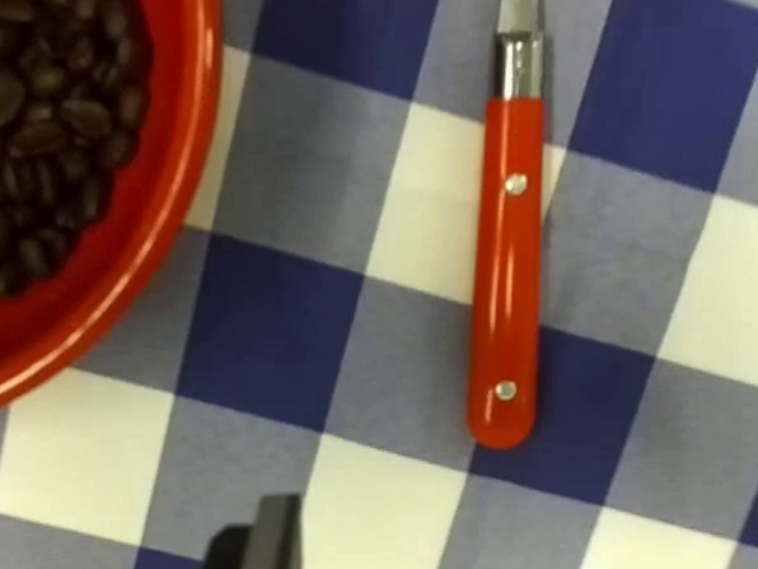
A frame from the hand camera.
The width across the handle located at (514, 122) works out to 1.6 cm.
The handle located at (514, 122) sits 22.1 cm from the camera.
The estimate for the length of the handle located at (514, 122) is 8.6 cm.
